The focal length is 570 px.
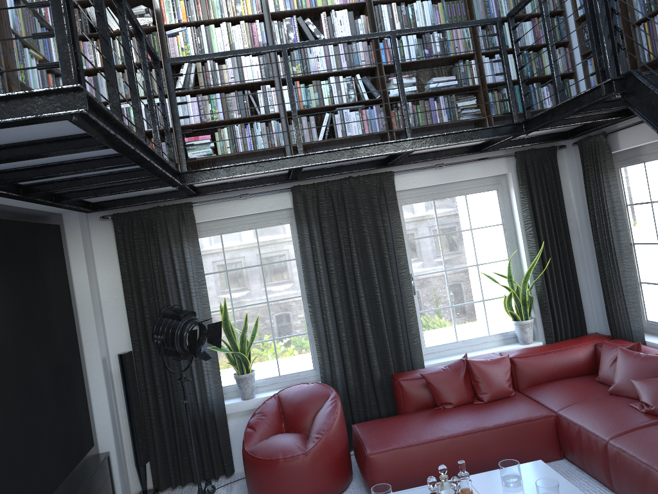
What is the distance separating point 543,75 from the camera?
511cm

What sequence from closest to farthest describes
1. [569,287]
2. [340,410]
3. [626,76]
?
[626,76], [340,410], [569,287]

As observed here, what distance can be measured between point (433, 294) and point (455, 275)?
28 cm

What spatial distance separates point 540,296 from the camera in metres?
5.26

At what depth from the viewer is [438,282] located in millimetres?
5374

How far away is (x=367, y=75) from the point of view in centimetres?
519

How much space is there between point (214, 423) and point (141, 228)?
1784mm

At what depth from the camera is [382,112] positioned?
4.95 metres

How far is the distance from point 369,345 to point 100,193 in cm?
254

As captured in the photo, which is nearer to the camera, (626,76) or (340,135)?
(626,76)

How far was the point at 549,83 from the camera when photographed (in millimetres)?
5412

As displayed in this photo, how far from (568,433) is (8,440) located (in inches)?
141

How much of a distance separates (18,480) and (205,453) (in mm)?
1828

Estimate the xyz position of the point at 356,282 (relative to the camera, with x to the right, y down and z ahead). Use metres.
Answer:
(0.24, 0.52, 5.01)

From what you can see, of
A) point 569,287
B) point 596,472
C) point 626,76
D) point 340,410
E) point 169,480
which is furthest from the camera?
point 569,287

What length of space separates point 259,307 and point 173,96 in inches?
80.7

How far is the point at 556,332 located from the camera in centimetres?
522

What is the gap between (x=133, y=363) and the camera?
4.75 m

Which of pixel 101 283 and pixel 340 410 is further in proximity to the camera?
pixel 101 283

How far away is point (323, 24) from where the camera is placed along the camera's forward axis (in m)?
4.93

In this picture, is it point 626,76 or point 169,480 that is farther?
point 169,480

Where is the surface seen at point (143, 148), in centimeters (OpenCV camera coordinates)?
(-96, -39, 296)

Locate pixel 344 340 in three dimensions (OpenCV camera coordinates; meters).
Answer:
(0.14, 1.02, 4.99)
